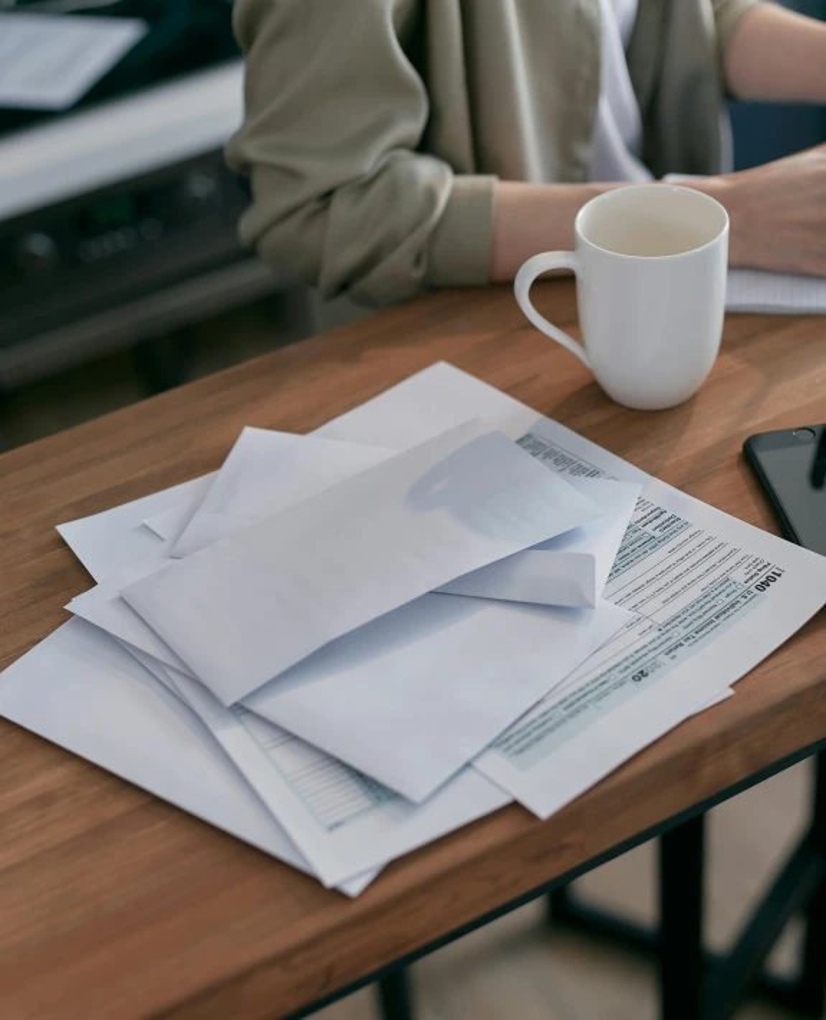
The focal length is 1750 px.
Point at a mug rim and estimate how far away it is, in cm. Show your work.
Location: (648, 188)
Edges: (573, 221), (730, 220)
Size in pixels = √((730 - 573)² + (221 - 220)²) = 157 px
True size ≈ 8.6 cm
Depth = focal length × true size / size in pixels = 1750 × 8.6 / 157 = 95.9 cm
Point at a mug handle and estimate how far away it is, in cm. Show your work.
Location: (527, 306)
Edges: (536, 256), (588, 367)
Size in pixels = √((588 - 536)² + (367 - 256)²) = 123 px
True size ≈ 6.6 cm
Depth = focal length × true size / size in pixels = 1750 × 6.6 / 123 = 93.9 cm
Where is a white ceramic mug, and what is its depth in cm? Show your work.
Location: (644, 290)
Edges: (638, 408), (647, 184)
Size in pixels = √((647 - 638)² + (408 - 184)²) = 224 px
True size ≈ 11.9 cm
Depth = focal length × true size / size in pixels = 1750 × 11.9 / 224 = 93.0 cm
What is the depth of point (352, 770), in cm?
78.0
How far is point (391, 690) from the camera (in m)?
0.801
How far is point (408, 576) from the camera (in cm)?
83.5
